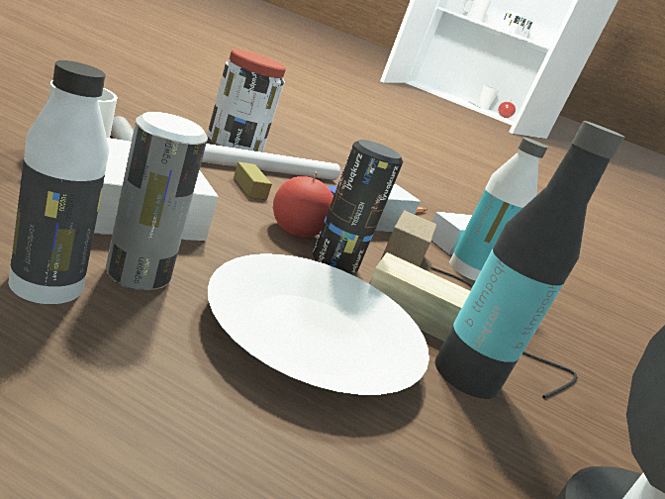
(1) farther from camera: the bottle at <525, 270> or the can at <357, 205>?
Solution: The can
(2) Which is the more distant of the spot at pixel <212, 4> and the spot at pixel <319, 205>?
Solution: The spot at pixel <212, 4>
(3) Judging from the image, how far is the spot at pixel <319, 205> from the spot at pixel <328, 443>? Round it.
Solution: 30 cm
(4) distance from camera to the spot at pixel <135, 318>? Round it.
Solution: 42 cm
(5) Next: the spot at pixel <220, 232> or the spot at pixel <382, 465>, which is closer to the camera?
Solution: The spot at pixel <382, 465>
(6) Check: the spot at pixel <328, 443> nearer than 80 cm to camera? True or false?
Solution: True
